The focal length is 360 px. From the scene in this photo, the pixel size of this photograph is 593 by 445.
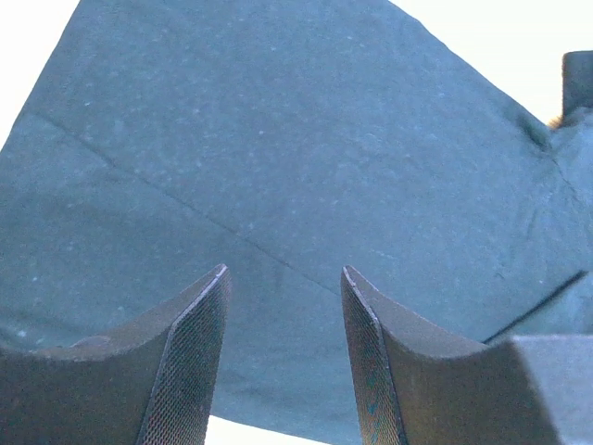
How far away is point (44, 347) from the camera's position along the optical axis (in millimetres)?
232

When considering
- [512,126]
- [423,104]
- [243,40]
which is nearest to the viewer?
[243,40]

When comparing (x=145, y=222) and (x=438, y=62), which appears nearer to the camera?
(x=145, y=222)

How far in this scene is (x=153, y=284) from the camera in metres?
0.255

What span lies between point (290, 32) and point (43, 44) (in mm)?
167

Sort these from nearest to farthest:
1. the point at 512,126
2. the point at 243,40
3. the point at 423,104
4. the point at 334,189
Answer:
1. the point at 243,40
2. the point at 334,189
3. the point at 423,104
4. the point at 512,126

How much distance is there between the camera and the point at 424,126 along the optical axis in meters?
0.332

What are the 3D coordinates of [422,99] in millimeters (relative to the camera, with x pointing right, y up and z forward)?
(113, 116, 329)

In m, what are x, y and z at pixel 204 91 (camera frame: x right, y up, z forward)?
(-0.068, 0.097, 0.260)

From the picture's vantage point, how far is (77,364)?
1.86 inches

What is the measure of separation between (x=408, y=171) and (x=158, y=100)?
21.4cm

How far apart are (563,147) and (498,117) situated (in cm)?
10.4

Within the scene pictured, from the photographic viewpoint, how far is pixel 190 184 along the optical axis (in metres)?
0.260

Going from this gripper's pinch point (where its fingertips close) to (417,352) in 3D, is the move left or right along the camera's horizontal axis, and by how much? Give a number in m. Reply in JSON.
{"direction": "right", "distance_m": 0.027}

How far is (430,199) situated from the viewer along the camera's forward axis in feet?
1.114

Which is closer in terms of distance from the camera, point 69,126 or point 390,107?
point 69,126

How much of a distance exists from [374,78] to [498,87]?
0.146 m

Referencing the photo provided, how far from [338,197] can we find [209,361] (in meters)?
0.211

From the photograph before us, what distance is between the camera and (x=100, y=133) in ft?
0.779

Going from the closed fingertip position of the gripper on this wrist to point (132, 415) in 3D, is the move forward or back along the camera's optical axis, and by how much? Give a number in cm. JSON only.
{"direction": "back", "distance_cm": 8.5}

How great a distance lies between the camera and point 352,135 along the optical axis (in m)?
0.305

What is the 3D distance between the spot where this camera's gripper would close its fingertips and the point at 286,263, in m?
0.142

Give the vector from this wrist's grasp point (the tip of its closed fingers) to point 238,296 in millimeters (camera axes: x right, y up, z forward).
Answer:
(-40, -34, 129)

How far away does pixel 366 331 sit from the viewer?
91mm

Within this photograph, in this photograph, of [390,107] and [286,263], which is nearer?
[286,263]

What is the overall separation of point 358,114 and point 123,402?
28.6 cm

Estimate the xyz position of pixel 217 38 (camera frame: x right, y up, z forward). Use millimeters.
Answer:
(-59, 136, 260)
